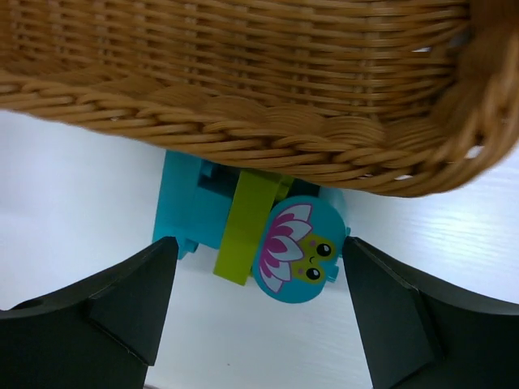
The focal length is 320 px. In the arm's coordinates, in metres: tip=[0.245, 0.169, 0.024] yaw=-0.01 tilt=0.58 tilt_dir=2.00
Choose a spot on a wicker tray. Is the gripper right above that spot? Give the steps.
Wicker tray: pixel (353, 93)
Spot straight below the gripper: (264, 236)
Offset right in the image ≈ 0.036 m
Offset up in the image ≈ 0.067 m
Image right, in the arm's axes = (cos(yaw), sin(yaw)) = (cos(-0.01), sin(-0.01)) = (1.000, -0.010)
Image up, in the arm's axes = (-sin(yaw), cos(yaw)) = (0.010, 1.000)
Move = offset right × image right + offset up × image up = 0.036 × (1.000, -0.010) + 0.067 × (0.010, 1.000) = (0.037, 0.067) m
New position = tip + move = (0.245, 0.169) + (0.037, 0.067) = (0.282, 0.236) m
Distance to move = √(0.037² + 0.067²) = 0.077 m
Lined up (within 0.02 m)? 0.077 ≥ 0.02, so no
